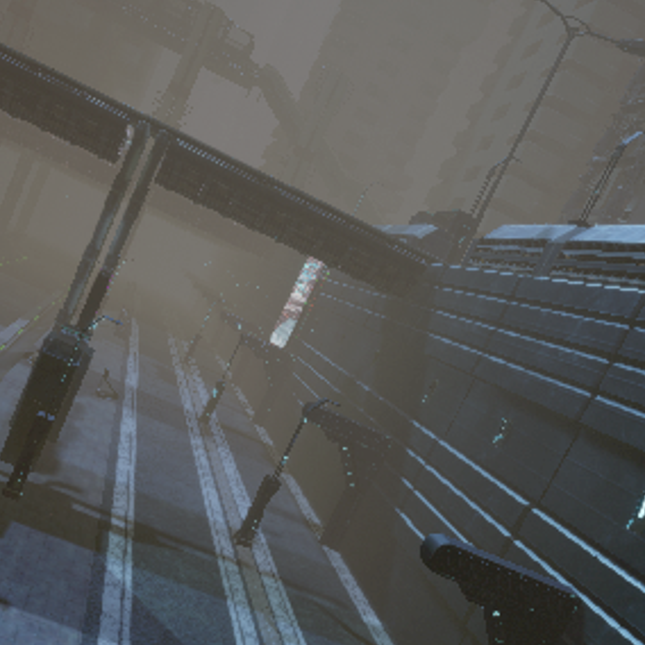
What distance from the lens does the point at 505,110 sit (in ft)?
242

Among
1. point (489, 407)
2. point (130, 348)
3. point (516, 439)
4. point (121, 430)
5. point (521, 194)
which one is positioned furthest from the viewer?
point (521, 194)

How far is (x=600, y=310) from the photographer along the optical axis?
2057 centimetres

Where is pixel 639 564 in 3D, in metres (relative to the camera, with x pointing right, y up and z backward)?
(6.39, -5.07, -15.77)

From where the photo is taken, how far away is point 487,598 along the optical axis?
52.5ft

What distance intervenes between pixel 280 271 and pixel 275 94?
25332mm

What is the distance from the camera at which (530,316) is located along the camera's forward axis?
23.5m

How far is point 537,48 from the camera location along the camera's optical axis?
7325 centimetres

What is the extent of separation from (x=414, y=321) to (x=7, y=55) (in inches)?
777

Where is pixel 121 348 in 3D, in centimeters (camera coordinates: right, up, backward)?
(-1409, -190, -4885)

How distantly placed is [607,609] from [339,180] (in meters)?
67.0

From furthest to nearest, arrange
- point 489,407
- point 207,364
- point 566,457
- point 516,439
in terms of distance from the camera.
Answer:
point 207,364
point 489,407
point 516,439
point 566,457

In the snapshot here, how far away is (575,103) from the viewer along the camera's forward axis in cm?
6520

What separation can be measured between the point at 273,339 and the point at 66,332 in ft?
90.5

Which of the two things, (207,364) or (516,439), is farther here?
(207,364)

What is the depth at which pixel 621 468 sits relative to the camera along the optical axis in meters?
17.5

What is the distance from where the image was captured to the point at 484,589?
51.6ft

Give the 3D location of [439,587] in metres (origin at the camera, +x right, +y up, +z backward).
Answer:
(3.24, -7.68, -21.05)

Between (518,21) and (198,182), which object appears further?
(518,21)

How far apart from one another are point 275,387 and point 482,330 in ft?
70.0

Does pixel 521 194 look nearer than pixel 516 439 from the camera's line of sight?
No

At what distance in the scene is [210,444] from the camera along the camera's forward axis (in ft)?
114

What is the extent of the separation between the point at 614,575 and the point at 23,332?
3745 centimetres
